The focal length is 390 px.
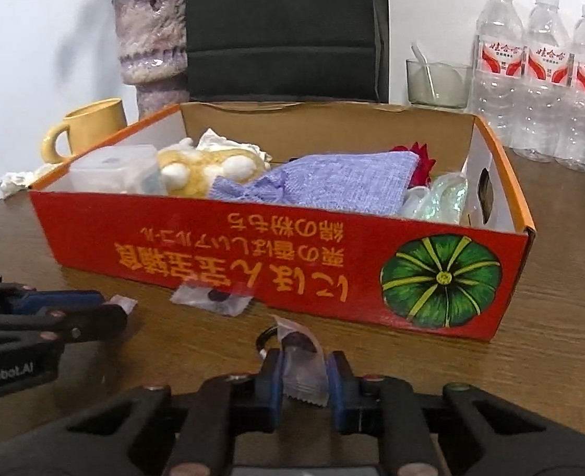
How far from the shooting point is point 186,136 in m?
0.444

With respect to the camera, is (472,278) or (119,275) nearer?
(472,278)

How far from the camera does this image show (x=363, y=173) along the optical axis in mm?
223

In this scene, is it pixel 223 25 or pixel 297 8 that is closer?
pixel 297 8

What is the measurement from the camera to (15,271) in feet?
0.939

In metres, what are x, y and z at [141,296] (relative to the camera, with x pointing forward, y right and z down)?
(0.246, -0.102, 0.038)

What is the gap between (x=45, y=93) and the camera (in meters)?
0.771

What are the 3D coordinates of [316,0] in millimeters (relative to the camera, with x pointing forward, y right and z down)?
(387, 25, -275)

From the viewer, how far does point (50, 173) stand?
0.267 meters

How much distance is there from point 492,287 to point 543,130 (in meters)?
0.378

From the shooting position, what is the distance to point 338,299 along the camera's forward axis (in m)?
0.206

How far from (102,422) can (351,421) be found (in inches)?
2.35

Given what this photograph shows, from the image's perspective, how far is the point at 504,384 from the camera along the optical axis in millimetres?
167

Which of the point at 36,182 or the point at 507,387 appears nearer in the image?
the point at 507,387

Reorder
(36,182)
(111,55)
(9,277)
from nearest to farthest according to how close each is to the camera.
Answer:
(36,182), (9,277), (111,55)

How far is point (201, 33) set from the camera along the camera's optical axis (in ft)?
1.499

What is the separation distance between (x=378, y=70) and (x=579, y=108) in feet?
0.882

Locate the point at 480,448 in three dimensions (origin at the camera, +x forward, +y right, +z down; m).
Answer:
(0.058, 0.035, 0.038)

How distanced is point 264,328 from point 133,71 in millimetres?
471

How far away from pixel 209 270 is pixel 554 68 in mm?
456

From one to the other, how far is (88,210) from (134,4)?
39.6cm

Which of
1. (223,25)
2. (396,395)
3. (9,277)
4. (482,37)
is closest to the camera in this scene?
(396,395)

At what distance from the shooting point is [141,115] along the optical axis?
0.570 m
